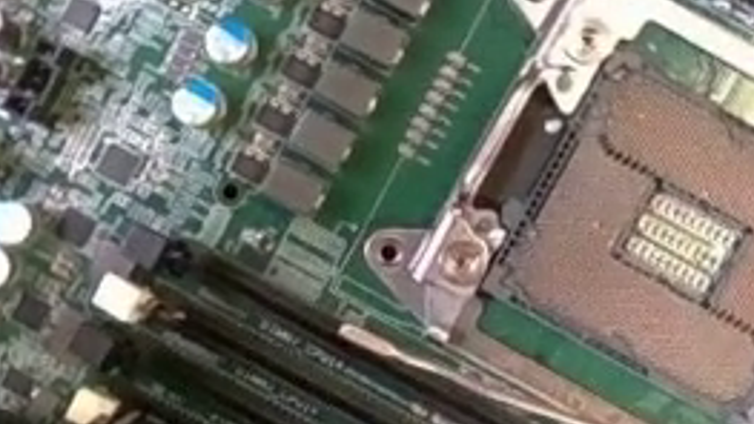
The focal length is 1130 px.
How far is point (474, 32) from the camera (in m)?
0.21
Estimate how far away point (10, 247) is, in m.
0.21
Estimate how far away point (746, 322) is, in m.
0.21
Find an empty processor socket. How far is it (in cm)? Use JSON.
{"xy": [675, 239], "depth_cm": 21.2}
